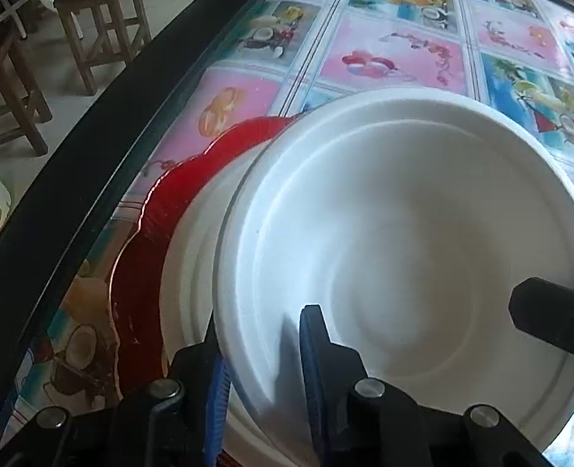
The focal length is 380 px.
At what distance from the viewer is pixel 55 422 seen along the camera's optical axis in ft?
0.205

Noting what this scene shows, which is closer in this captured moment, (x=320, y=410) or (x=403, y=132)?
(x=320, y=410)

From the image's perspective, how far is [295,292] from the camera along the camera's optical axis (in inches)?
5.17

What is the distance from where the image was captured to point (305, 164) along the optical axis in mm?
123

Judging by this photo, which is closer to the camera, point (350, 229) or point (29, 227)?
point (350, 229)

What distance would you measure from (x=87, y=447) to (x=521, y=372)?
0.136 meters

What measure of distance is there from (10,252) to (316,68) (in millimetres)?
268

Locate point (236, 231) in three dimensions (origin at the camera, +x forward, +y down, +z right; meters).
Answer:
(0.105, 0.000, -0.014)

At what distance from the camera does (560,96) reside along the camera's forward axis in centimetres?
29.8

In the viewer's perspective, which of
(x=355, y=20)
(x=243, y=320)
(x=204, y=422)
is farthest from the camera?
(x=355, y=20)

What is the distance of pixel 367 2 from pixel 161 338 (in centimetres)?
40.2

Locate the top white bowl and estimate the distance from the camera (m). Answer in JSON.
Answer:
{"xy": [406, 245], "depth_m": 0.150}

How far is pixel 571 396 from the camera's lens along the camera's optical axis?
91 millimetres

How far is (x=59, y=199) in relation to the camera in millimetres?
221

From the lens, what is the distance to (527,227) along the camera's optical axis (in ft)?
0.422

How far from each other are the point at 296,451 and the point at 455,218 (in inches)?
4.28

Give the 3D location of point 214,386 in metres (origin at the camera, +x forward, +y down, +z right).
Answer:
(0.084, 0.036, -0.017)

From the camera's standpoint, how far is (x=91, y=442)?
0.207ft
